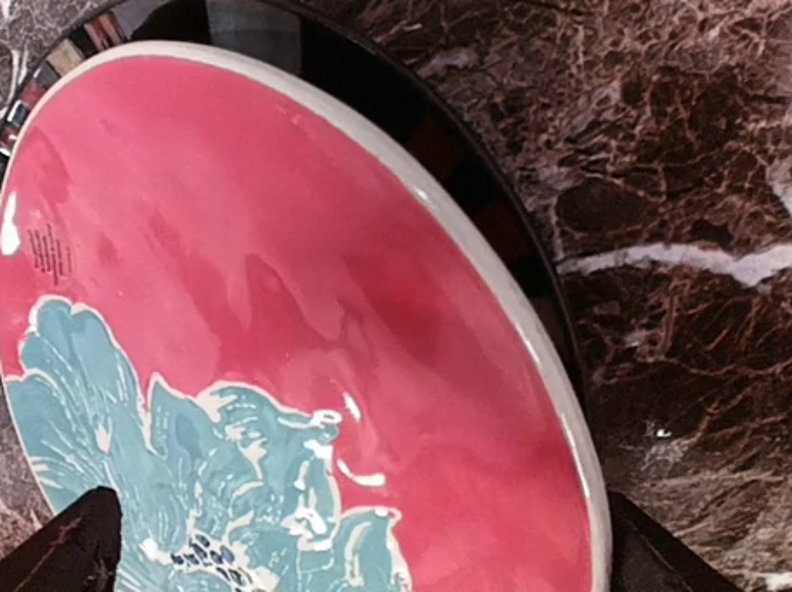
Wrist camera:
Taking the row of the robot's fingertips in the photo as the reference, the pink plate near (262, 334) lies above it.
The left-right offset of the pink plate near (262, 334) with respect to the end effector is 0.021 meters to the left.
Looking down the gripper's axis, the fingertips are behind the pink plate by 0.048 meters.
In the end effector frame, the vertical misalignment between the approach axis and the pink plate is 0.008 meters up.
